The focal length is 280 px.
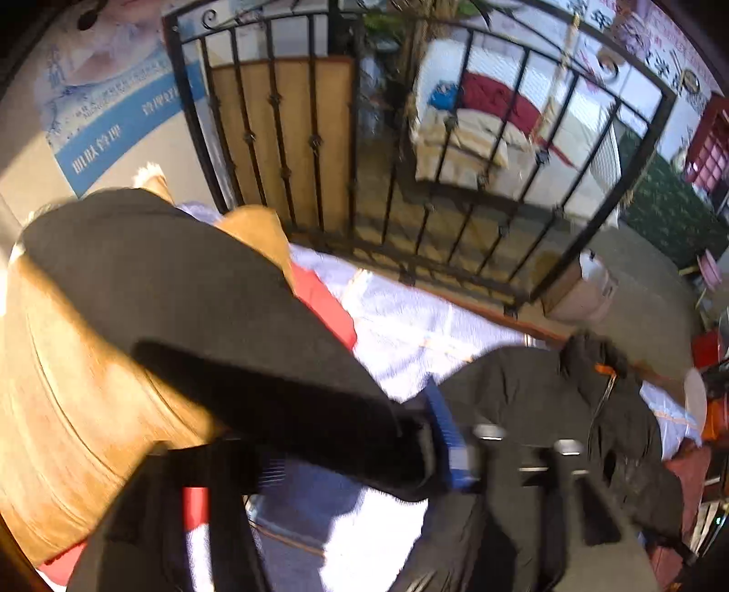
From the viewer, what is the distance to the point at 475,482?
5.9 centimetres

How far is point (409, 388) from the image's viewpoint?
0.410 m

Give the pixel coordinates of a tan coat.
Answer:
[82,387]

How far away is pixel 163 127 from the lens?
60.3 centimetres

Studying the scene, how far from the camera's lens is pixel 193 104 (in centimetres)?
66.0

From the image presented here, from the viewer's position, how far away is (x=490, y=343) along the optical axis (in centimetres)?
45.5

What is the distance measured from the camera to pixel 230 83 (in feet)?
2.465

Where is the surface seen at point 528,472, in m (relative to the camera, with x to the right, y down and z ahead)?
(0.047, 0.047, 0.059)

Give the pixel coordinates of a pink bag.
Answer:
[583, 291]

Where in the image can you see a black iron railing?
(391,195)

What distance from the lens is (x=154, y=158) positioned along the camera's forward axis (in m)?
0.633

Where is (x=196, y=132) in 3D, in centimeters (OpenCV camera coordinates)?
(-61.6, -63.5, 74.1)

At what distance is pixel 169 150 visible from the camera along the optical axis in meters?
0.677
